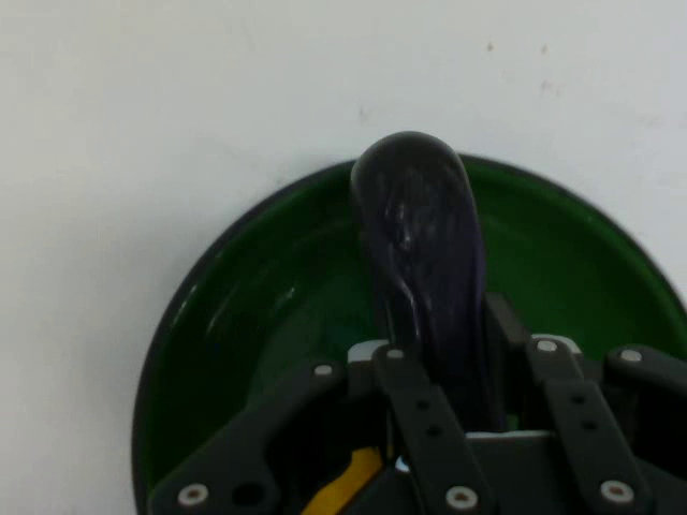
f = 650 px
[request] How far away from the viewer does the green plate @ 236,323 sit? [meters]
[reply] 0.257 meters
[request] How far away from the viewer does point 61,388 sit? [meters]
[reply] 0.262 meters
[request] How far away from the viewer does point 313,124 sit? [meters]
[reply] 0.282 meters
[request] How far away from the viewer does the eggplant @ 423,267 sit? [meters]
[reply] 0.183 meters
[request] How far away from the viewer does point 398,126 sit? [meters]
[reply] 0.280 meters
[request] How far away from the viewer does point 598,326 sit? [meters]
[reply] 0.253 meters
